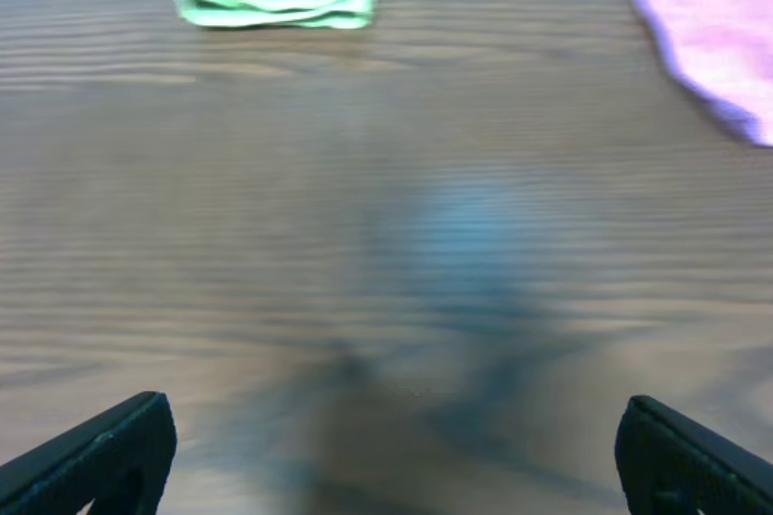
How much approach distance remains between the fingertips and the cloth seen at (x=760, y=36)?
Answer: roughly 268 mm
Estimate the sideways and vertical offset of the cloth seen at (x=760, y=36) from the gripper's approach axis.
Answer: right 239 mm, up 58 mm
